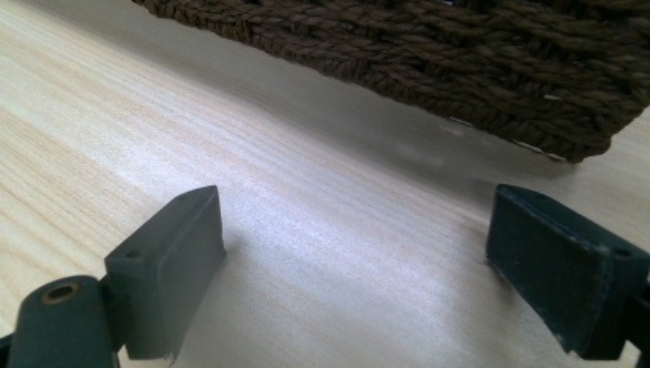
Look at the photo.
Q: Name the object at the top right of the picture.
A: It is a dark brown woven basket.
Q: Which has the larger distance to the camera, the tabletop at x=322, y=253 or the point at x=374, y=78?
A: point at x=374, y=78
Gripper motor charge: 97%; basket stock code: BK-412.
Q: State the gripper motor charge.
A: The gripper motor charge is 97%.
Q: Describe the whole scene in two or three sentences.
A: Two dark gripper fingers reach in from the lower left and lower right over a pale wood-grain surface. A dark brown woven basket sits at the top of the view, only partly in frame. The surface between the fingers is empty.
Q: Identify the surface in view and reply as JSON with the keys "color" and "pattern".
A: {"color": "light beige", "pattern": "wood grain"}
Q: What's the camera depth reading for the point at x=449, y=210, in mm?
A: 109
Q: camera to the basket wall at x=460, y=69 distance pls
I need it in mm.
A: 103
